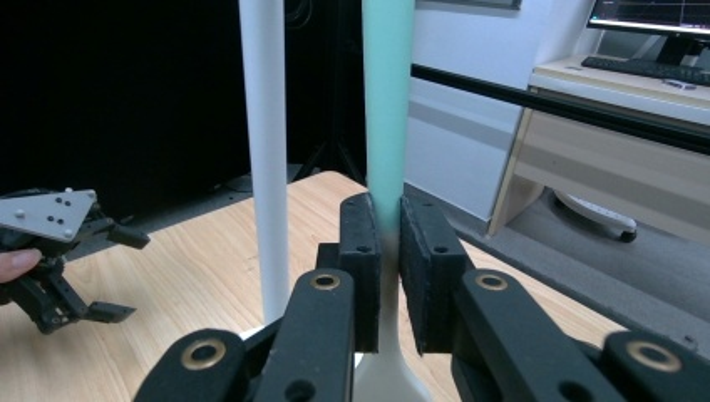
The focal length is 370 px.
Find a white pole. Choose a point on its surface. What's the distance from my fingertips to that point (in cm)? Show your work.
Where the fingertips would meet: at (383, 221), depth ≈ 11.2 cm
White pole: at (267, 71), depth ≈ 16.8 cm
Forward = object depth - fingertip depth = 16.8 - 11.2 = 5.6 cm
Right of the fingertips ≈ -4.9 cm
Down from the fingertips ≈ -6.7 cm
Distance = √(forward² + right² + down²) = √(5.6² + (-4.9)² + (-6.7)²) = 10.0 cm
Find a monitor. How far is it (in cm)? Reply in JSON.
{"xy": [673, 19], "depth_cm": 122.1}
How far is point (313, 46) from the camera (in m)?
1.634
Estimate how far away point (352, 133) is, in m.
1.713
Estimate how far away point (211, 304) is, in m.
0.453
